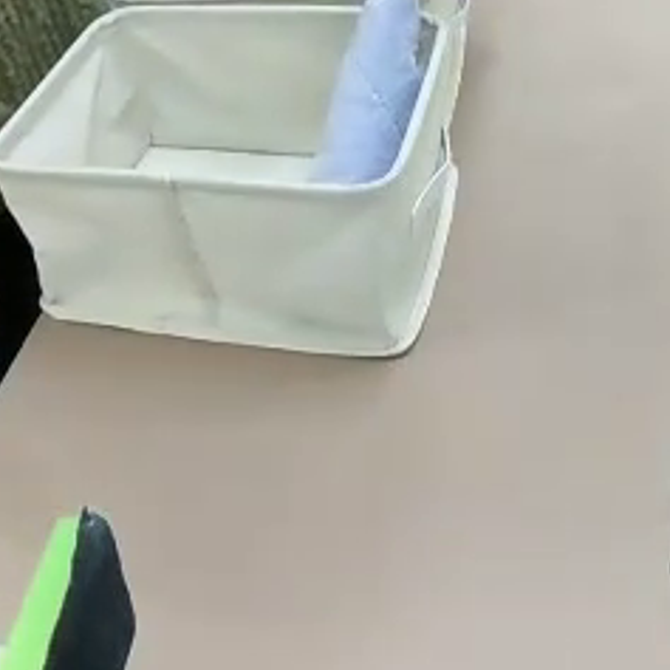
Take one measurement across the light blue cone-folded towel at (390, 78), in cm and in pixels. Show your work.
Actual span ~ 5.5 cm
Endpoints: (342, 62), (420, 88)
Apparent span = sqrt((420 - 342)**2 + (88 - 62)**2) = 82 px
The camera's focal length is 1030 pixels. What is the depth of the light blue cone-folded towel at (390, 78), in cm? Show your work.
Depth = focal length * actual span / apparent span = 1030 * 5.5 / 82 = 69.1 cm
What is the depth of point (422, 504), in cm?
57.8
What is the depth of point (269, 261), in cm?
64.3
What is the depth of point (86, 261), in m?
0.686
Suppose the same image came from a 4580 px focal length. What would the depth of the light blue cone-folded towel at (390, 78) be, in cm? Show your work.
Depth = focal length * actual span / apparent span = 4580 * 5.5 / 82 = 307.2 cm
